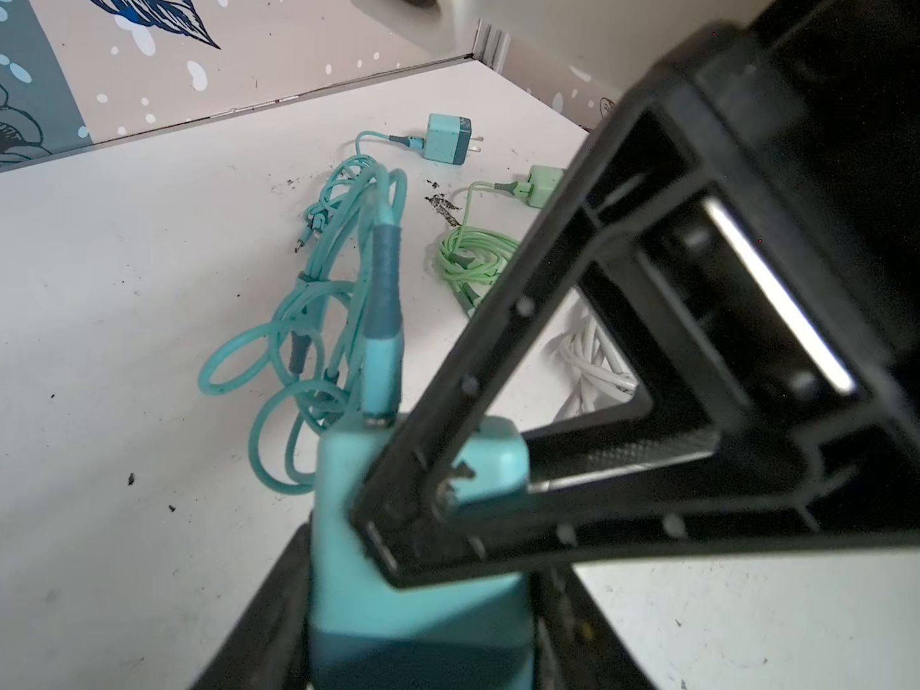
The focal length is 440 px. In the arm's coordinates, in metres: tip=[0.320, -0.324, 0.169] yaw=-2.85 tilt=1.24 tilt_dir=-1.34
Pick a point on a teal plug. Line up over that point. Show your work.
Teal plug: at (418, 617)
Spot straight below the gripper: (417, 539)
Gap right in the picture ≈ -0.002 m
Gap up in the picture ≈ -0.015 m
Picture right, in the arm's axes = (cos(yaw), sin(yaw)) = (cos(-2.85), sin(-2.85)) = (-0.958, -0.287)
Picture up, in the arm's axes = (-sin(yaw), cos(yaw)) = (0.287, -0.958)
Move = gap right × picture right + gap up × picture up = -0.002 × (-0.958, -0.287) + (-0.015) × (0.287, -0.958) = (-0.002, 0.015) m
Goal = tip + move = (0.320, -0.324) + (-0.002, 0.015) = (0.318, -0.309) m
Length of the move = √((-0.002)² + 0.015²) = 0.015 m
Lined up already (within 0.02 m)? 0.015 < 0.02, so yes
